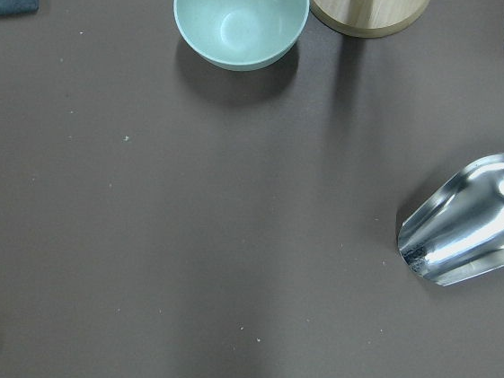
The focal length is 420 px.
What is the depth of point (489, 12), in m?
0.463
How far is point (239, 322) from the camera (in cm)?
40.4
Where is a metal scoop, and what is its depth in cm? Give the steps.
Location: (487, 220)
Endpoints: (462, 170), (498, 267)
Size in pixels = sqrt((498 - 462)^2 + (267 - 170)^2) = 103 px
Real size ≈ 9.4 cm
Depth = focal length * real size / size in pixels = 420 * 9.4 / 103 = 38.3 cm
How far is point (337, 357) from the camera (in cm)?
39.5
